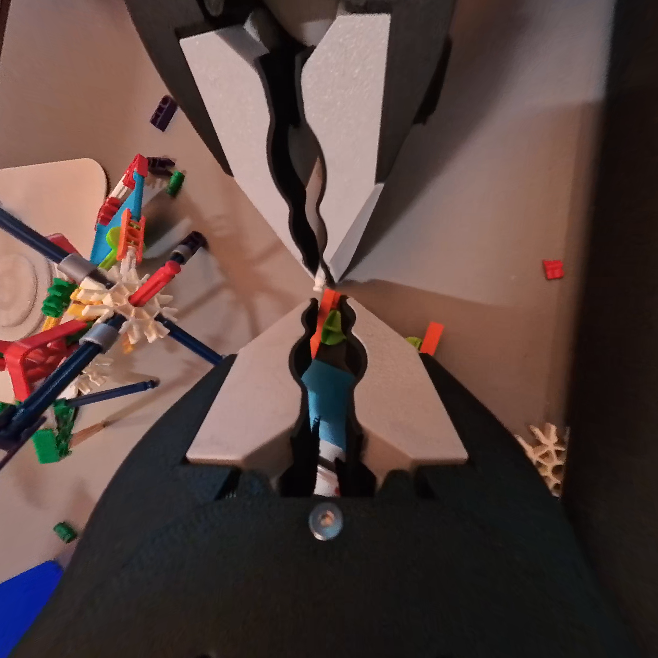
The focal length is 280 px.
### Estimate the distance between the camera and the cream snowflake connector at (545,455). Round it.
12 cm

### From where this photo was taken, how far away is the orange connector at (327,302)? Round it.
14 cm

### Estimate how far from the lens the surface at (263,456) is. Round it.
7 cm

